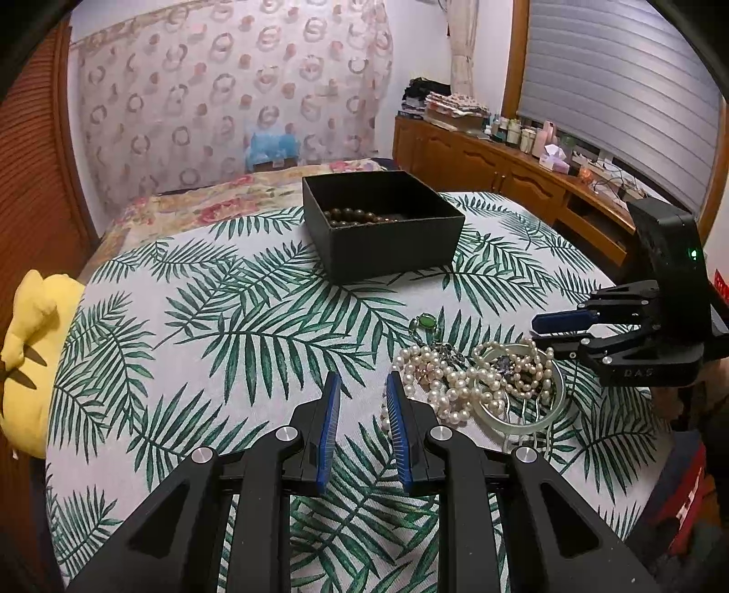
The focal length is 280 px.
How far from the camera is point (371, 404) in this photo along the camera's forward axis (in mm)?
169

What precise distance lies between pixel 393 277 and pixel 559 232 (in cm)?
128.8

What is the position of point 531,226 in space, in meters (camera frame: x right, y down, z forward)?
(0.267, -0.133, 0.375)

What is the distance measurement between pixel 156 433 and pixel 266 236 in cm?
23.1

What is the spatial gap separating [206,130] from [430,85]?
1636 millimetres

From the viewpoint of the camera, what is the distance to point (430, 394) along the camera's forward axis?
164mm

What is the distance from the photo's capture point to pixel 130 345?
17.6 cm

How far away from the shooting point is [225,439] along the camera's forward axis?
0.464 feet

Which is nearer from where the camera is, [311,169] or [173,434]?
[173,434]

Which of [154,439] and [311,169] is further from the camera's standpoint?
[311,169]

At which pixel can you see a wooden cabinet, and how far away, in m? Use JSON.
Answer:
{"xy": [501, 168], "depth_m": 1.224}

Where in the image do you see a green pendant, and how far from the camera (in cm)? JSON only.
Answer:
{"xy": [426, 323], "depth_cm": 21.5}

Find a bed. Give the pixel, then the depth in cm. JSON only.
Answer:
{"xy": [205, 200], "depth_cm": 103.5}

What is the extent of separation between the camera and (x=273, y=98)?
1462 mm

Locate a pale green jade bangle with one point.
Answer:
[523, 419]

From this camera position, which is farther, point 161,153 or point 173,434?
point 161,153

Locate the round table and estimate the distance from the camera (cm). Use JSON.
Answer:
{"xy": [205, 319], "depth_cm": 20.5}

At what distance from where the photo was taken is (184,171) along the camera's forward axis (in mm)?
1506

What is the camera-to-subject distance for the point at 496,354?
0.190m

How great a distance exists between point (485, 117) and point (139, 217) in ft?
6.703

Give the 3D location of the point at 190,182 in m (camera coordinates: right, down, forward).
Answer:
(-1.250, -0.922, 1.585)

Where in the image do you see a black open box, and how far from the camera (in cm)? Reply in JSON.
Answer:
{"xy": [387, 227], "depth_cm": 21.6}

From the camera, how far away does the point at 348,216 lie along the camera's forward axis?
1.041 ft
